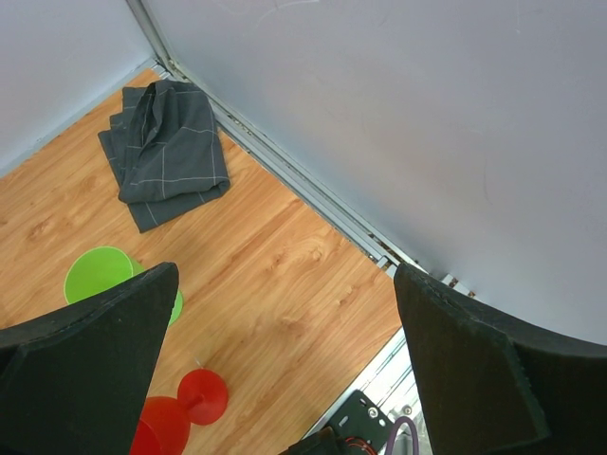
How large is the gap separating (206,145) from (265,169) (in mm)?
110

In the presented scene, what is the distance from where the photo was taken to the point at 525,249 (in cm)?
37.9

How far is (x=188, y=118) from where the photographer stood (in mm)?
646

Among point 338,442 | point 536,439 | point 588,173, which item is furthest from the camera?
point 338,442

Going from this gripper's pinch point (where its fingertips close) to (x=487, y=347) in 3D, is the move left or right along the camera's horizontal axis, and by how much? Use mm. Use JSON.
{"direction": "right", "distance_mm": 46}

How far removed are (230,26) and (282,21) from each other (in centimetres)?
13.1

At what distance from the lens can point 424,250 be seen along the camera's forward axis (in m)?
0.565

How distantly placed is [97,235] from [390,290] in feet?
1.636

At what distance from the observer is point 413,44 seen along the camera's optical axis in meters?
0.295

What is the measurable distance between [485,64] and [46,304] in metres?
0.683

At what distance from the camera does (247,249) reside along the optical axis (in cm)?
60.1

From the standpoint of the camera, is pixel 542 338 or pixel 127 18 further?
pixel 127 18

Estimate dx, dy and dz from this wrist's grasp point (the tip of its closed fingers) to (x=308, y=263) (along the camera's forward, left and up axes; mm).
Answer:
(435, -19, -42)

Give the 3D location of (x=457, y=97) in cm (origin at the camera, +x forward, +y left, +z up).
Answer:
(30.1, -12.9, 10.5)

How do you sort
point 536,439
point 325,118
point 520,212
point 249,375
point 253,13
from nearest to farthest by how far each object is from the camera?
point 536,439, point 520,212, point 253,13, point 325,118, point 249,375

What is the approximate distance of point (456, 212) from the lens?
42.5cm

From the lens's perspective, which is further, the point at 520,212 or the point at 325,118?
the point at 325,118

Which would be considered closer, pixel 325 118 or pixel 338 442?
pixel 338 442

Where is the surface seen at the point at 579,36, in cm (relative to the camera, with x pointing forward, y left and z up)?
(20.4, -15.5, 10.5)

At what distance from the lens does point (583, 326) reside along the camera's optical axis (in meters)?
0.402

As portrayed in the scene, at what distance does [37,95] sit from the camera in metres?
0.678

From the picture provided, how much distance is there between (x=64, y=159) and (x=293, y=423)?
0.622 metres

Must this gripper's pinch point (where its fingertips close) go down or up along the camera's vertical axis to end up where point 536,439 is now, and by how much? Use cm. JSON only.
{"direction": "down", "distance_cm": 1.9}

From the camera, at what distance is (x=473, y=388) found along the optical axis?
84mm

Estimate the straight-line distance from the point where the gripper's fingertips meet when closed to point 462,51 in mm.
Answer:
225

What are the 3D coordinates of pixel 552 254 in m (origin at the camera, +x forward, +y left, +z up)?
(0.354, -0.244, -0.029)

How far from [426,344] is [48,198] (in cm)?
75.0
